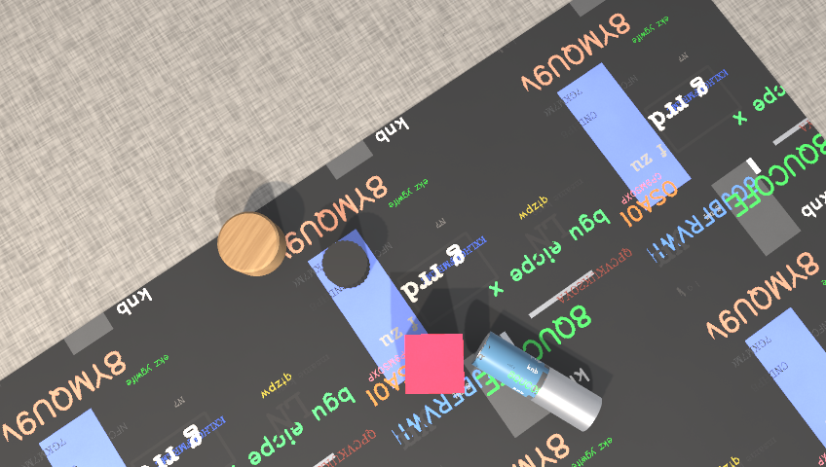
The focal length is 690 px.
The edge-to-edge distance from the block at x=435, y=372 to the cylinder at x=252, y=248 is 0.08 metres.
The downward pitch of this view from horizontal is 81°.
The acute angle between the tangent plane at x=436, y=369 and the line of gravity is 90°.
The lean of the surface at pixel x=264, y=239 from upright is 90°.
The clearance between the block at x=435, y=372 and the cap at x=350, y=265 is 0.04 metres.
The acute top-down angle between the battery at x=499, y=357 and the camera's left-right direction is 31°.
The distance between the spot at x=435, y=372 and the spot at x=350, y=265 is 0.07 metres.
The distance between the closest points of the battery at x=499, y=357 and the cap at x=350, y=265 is 0.08 metres.
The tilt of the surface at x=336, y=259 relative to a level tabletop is 0°.
